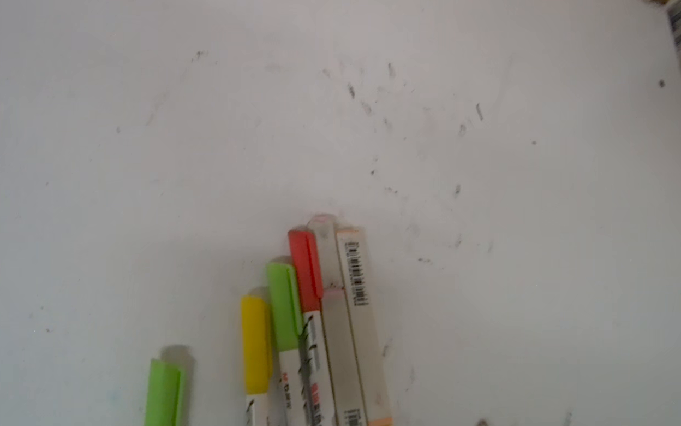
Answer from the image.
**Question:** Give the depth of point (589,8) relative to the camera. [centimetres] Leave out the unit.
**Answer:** 38.3

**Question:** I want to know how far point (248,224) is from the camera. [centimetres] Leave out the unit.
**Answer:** 19.5

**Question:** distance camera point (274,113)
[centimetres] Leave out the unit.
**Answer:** 22.5

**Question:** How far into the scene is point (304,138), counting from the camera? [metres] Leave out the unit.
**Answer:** 0.226

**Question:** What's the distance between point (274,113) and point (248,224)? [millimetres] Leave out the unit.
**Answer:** 69

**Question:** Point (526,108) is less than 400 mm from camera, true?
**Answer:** yes

